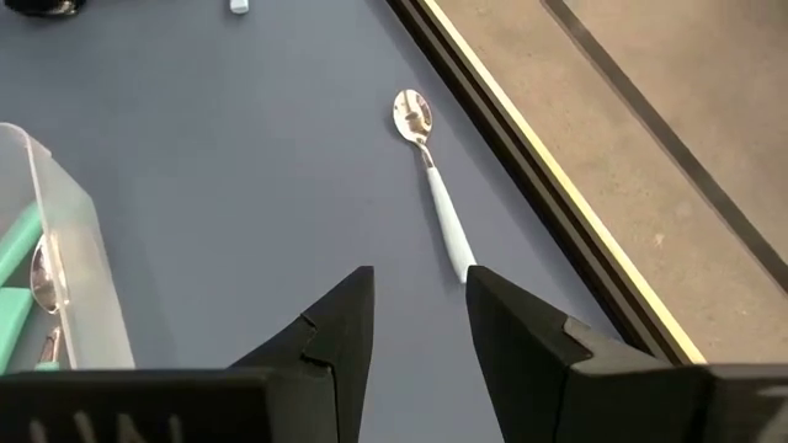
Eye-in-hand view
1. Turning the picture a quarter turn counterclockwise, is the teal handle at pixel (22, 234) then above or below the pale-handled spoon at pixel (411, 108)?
below
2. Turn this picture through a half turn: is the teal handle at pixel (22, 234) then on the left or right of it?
right
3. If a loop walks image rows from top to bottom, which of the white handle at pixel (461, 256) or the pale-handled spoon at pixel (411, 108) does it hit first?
the pale-handled spoon
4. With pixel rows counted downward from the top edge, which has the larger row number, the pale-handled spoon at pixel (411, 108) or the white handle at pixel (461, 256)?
the white handle
